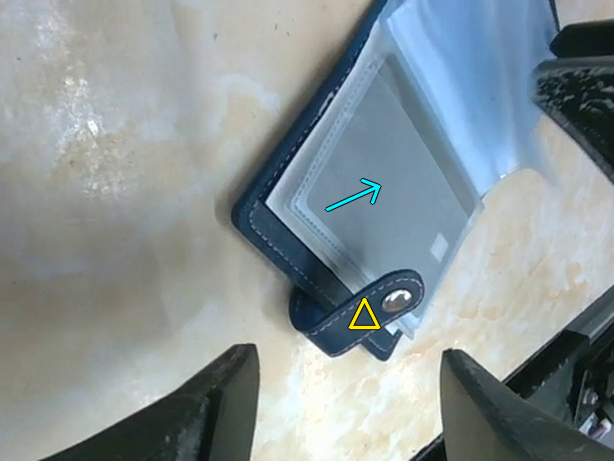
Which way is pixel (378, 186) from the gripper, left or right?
right
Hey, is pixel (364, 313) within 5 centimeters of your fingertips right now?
yep
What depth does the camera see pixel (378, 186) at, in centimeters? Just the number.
18.8
